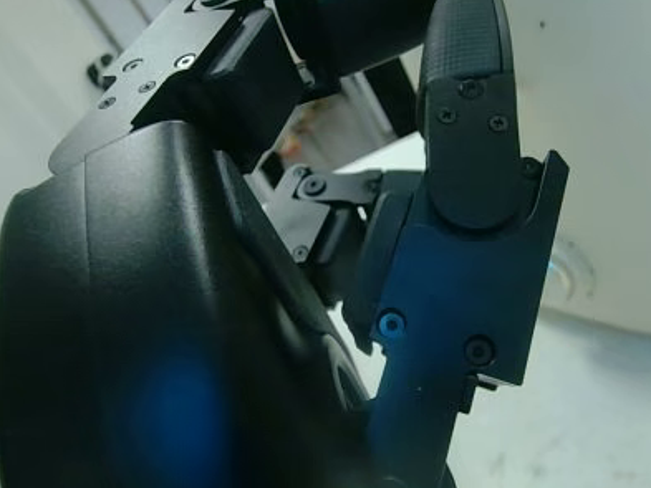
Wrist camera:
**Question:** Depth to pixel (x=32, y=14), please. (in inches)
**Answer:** 81.9in

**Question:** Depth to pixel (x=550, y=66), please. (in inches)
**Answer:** 5.8in

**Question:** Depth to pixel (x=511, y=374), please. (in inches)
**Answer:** 2.9in

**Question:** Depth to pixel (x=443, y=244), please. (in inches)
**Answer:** 3.1in

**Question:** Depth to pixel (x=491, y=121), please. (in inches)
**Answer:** 3.1in

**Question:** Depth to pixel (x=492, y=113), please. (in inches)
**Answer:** 3.2in

